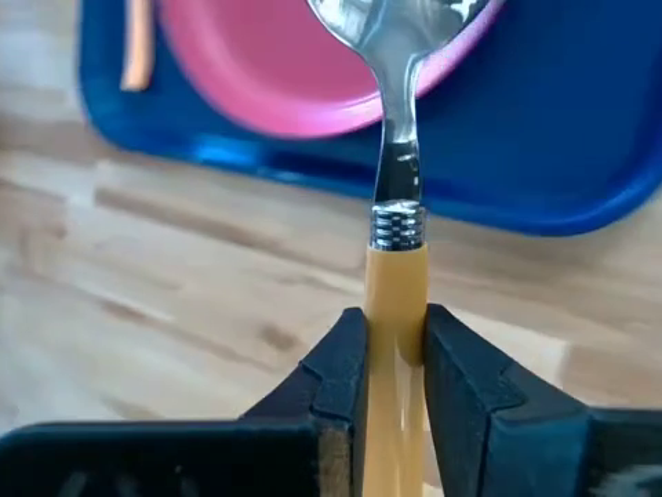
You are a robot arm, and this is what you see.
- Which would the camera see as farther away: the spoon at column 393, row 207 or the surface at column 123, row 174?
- the surface at column 123, row 174
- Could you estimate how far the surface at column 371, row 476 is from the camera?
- 10.3 centimeters
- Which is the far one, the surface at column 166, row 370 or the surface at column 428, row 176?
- the surface at column 166, row 370
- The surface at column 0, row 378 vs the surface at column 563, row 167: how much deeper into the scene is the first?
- 28.8 centimeters
